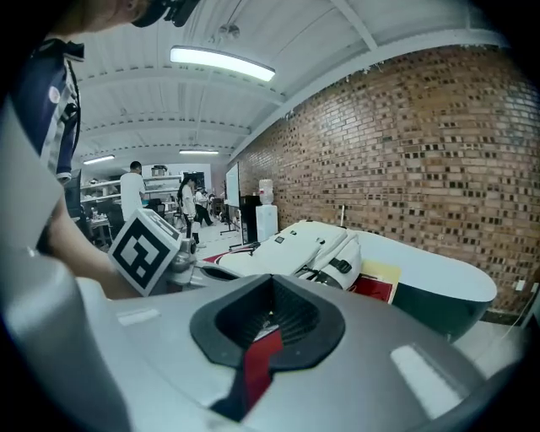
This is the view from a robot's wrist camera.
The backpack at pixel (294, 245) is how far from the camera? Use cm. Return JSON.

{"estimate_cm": 43.1}

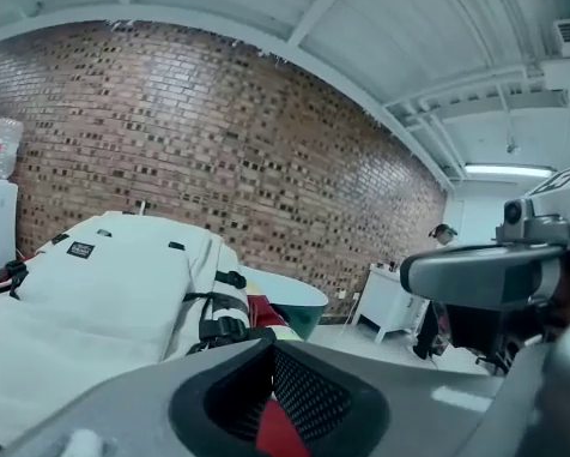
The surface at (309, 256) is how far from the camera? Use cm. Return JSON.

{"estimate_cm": 167.1}

